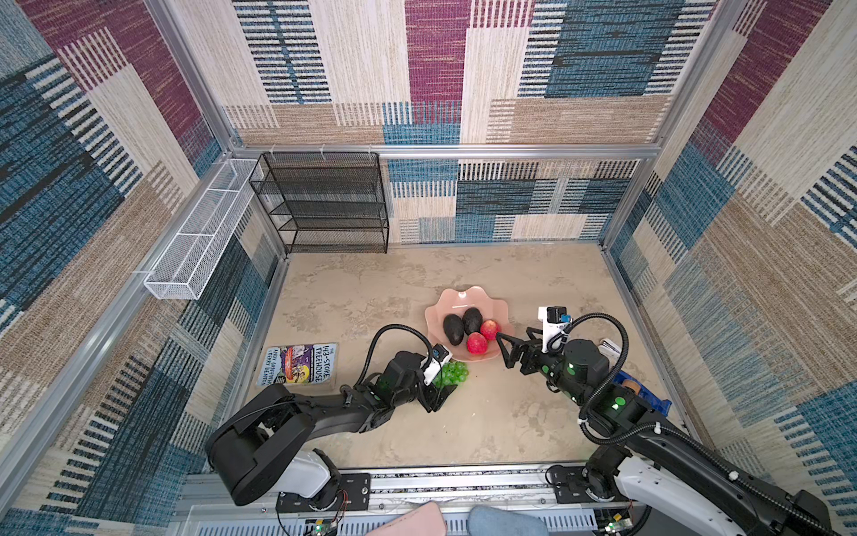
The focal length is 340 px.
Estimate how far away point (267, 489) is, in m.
0.46
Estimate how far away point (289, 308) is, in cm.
107.8
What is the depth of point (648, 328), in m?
1.05
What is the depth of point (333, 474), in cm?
64.6
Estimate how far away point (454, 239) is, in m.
1.26
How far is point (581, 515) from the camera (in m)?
0.72
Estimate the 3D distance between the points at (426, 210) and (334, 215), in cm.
32.2
